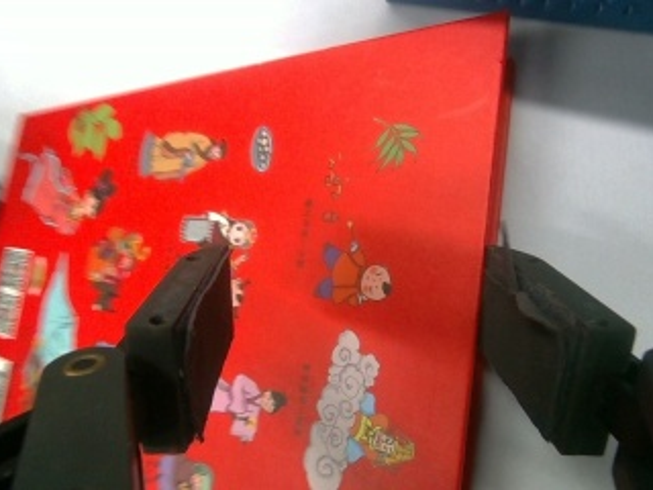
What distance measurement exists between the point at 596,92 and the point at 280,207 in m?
0.095

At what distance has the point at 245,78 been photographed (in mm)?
165

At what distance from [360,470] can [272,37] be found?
6.33 inches

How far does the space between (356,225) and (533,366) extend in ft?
0.199

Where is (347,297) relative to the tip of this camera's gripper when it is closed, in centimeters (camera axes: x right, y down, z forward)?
(0.0, 0.7, 0.8)

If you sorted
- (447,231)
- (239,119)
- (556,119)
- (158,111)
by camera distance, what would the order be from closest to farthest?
(447,231) → (556,119) → (239,119) → (158,111)

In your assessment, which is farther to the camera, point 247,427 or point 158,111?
point 158,111

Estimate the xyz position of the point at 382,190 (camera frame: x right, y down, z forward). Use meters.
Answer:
(0.015, -0.014, 0.120)

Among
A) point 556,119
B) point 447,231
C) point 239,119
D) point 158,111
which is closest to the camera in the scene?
point 447,231

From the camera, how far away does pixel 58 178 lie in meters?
0.210

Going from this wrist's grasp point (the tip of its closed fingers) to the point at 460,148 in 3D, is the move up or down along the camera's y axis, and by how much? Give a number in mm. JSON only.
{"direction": "up", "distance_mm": 30}

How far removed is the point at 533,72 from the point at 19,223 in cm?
23.8

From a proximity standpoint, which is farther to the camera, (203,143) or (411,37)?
(203,143)

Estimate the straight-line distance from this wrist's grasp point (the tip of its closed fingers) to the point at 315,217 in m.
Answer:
0.027

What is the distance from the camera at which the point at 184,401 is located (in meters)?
0.069

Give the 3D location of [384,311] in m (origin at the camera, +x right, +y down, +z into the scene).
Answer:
(0.014, 0.017, 0.112)

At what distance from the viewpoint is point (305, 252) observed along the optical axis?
13.4 centimetres

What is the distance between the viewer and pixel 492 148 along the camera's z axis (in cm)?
12.1

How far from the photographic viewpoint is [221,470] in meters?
0.144

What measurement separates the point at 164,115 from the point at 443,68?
116mm

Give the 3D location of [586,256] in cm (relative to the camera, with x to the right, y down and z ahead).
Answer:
(6.6, 0.3, 11.5)

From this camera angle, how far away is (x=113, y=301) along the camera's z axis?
18.0 cm

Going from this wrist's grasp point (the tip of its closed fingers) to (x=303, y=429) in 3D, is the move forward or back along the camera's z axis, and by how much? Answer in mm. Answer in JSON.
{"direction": "forward", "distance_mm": 21}

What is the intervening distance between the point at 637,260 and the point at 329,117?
0.091 m

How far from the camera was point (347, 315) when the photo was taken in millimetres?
119

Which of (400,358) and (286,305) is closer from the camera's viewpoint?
(400,358)

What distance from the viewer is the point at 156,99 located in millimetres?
186
